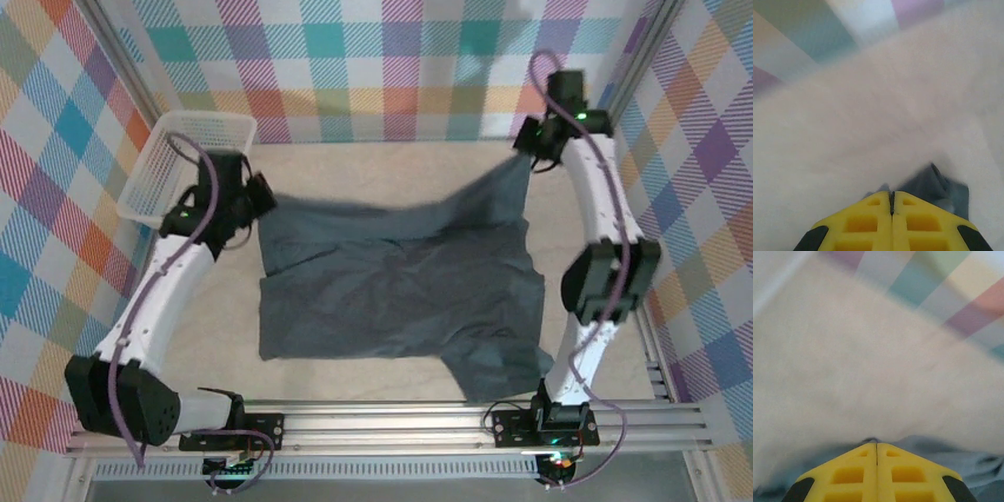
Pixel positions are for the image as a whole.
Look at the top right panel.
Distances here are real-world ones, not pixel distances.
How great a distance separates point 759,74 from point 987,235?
1.531 feet

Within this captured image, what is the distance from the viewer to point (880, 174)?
1.076 feet

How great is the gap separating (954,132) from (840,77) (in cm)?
22.2

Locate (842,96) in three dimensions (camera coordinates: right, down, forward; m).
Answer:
(-0.065, -0.052, 0.372)

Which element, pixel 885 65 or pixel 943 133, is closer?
pixel 943 133

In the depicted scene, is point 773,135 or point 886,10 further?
point 773,135

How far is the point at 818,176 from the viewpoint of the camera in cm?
35.8

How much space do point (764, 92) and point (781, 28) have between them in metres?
0.164

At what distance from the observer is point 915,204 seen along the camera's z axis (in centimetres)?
7.7

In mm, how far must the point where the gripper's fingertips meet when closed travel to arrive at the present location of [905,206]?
19

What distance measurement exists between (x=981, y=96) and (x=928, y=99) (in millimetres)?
80

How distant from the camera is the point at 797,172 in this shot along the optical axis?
371mm

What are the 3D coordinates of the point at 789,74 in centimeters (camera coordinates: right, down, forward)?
(-18.0, -10.2, 42.3)

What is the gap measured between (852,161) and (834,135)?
0.057 meters

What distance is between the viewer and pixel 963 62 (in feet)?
1.055

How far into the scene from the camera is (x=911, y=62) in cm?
34.6

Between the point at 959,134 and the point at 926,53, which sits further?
the point at 926,53

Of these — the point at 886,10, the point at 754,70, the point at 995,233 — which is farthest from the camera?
the point at 754,70

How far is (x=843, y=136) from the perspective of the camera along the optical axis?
35.7 centimetres

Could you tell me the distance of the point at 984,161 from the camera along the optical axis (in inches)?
11.36

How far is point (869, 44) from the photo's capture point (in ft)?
1.243

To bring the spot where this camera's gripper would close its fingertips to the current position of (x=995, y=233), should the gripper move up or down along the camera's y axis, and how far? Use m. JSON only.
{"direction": "down", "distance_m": 0.111}

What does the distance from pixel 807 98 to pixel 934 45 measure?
0.810ft

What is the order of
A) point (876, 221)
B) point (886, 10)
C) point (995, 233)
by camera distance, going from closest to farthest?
point (876, 221)
point (995, 233)
point (886, 10)

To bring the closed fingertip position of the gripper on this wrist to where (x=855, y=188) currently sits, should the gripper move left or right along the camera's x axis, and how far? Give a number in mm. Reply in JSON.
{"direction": "left", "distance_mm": 43}

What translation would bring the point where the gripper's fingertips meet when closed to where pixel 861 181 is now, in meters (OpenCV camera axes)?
(-0.034, 0.056, 0.243)

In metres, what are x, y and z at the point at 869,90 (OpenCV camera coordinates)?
(-0.016, -0.060, 0.359)
